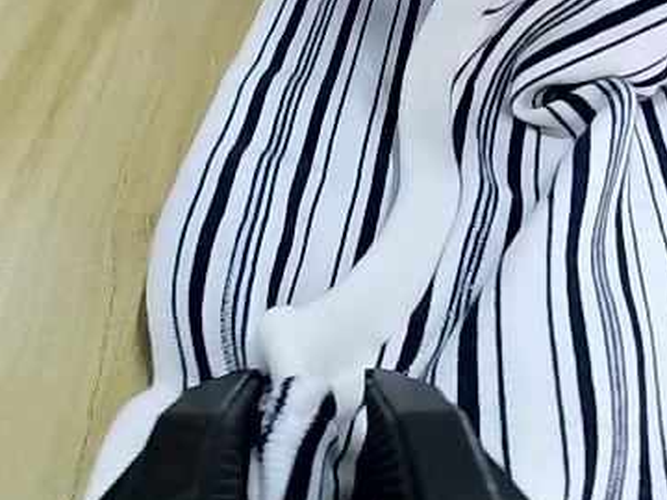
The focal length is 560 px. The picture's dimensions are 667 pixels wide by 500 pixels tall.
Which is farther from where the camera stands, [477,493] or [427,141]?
[427,141]

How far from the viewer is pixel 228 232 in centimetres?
13.6

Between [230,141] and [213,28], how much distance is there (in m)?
0.061

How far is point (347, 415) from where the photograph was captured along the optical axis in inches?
3.87

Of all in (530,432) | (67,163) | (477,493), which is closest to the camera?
(477,493)

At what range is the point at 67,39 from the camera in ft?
0.633

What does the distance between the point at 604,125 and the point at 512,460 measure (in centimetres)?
10.6

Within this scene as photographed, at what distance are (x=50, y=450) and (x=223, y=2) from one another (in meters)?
0.167

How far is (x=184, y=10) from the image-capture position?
0.209m

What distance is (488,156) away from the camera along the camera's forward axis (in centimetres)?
15.8

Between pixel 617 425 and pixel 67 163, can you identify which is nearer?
pixel 617 425

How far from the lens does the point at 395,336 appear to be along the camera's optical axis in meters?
0.116

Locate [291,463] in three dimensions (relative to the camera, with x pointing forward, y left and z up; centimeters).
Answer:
(8.5, 0.7, -3.4)

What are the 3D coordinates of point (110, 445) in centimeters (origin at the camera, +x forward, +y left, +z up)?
(9.9, 4.2, -3.6)

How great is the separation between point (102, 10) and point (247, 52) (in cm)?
5.6

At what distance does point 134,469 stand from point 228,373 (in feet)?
0.138

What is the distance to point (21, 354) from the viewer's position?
0.372 ft

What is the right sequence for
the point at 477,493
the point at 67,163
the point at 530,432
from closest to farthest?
the point at 477,493 < the point at 530,432 < the point at 67,163

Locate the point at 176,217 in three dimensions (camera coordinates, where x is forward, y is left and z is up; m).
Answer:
(0.139, 0.038, 0.008)

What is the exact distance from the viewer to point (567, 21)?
0.536ft

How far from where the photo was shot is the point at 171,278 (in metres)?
0.127

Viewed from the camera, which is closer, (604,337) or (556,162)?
(604,337)

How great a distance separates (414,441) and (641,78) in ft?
0.491
